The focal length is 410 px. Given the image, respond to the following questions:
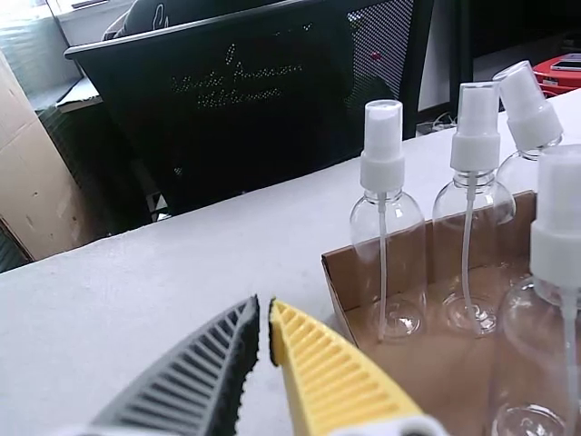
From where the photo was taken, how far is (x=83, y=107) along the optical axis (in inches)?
47.29

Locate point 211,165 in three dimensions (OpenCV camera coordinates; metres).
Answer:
(-0.116, -0.080, 0.690)

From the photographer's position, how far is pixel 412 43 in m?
0.649

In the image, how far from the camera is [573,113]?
51.3cm

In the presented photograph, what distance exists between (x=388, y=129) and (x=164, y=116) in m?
0.485

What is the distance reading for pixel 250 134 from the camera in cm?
67.0

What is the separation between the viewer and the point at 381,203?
22.3 centimetres

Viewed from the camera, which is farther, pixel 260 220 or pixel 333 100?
pixel 333 100

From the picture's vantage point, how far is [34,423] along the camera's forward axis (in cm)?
30.1

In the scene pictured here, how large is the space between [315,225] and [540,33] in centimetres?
200.2

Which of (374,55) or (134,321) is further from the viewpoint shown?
(374,55)

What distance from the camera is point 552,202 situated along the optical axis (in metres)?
0.128

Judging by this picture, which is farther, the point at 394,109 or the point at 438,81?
the point at 438,81

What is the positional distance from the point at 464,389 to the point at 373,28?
1.762ft

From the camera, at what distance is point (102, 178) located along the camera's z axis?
4.230 feet

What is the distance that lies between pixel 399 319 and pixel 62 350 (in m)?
0.279

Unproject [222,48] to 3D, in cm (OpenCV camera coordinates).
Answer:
(-8.2, -23.1, 58.1)

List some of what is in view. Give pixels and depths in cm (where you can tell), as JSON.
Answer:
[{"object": "dark chair", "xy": [246, 101], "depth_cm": 63.5}, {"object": "box wall", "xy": [344, 294]}]
